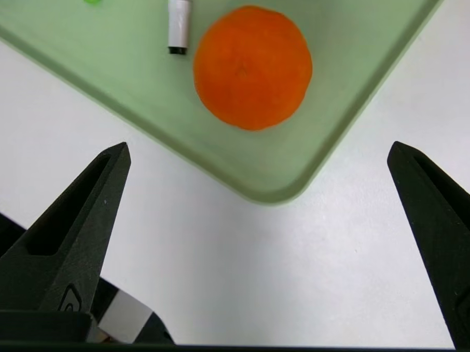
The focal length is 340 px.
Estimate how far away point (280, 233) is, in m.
0.274
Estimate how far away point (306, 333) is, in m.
0.289
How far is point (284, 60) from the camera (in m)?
0.181
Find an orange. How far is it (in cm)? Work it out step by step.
Pixel: (252, 59)
Endpoints: (232, 124), (272, 11)
Apparent span = sqrt((272 - 232)^2 + (124 - 11)^2) = 120 px
True span ≈ 6.7 cm
Distance from the camera = focal length * true span / apparent span = 340 * 6.7 / 120 = 19.0 cm
